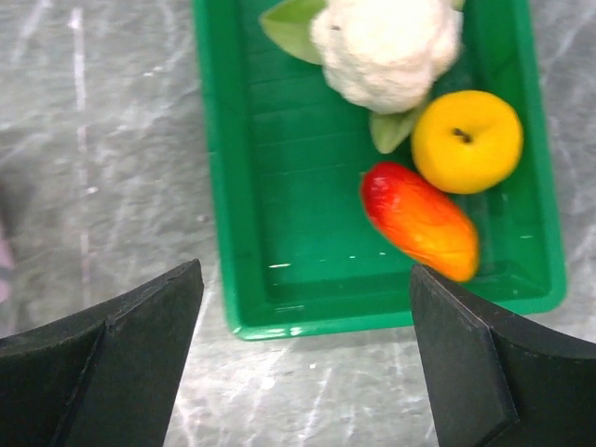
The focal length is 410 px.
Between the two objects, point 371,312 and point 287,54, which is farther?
point 287,54

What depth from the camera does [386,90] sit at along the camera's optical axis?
0.289 m

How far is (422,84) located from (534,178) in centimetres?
10.4

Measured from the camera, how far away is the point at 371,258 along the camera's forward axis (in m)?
0.350

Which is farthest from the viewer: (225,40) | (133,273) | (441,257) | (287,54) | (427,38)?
(133,273)

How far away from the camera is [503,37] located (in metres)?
0.298

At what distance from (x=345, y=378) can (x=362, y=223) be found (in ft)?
0.453

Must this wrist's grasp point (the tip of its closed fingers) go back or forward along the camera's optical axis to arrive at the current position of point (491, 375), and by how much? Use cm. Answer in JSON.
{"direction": "back", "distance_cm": 7.4}

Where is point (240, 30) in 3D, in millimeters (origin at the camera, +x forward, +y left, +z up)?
(369, 52, 176)

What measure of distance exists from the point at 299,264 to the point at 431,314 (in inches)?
9.65

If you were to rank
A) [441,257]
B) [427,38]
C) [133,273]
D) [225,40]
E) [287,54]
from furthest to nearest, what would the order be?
1. [133,273]
2. [287,54]
3. [225,40]
4. [441,257]
5. [427,38]

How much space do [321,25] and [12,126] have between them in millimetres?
319

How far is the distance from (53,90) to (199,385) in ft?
1.028

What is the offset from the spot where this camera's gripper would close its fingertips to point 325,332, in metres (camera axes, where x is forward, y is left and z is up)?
(0.146, -0.017, -0.062)

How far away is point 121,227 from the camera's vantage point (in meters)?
0.388

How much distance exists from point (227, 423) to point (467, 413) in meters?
0.330

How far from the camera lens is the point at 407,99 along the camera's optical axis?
0.945 ft

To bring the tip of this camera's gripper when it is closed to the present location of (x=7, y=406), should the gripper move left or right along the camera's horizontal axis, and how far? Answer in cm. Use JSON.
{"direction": "left", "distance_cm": 4.5}

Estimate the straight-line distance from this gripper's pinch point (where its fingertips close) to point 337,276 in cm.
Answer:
20.9

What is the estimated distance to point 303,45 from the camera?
0.333 m

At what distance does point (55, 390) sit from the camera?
70mm

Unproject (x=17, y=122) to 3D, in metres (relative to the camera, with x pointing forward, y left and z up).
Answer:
(0.406, 0.273, 0.098)

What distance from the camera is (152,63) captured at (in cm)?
38.4

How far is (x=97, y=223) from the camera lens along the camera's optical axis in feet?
1.286

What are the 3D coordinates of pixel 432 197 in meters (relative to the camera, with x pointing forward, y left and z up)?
(0.299, -0.102, 0.019)

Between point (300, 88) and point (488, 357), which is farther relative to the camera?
point (300, 88)

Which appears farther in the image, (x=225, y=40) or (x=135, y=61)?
(x=135, y=61)
